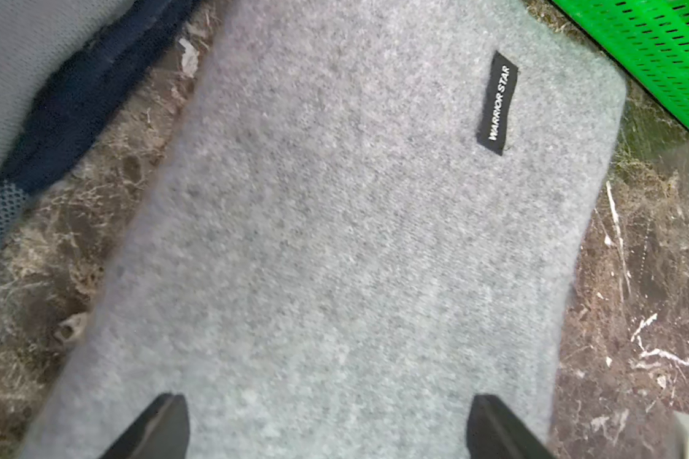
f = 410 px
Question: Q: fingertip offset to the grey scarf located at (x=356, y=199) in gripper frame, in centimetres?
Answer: 1.2 to the right, 0.1 up and 9.4 forward

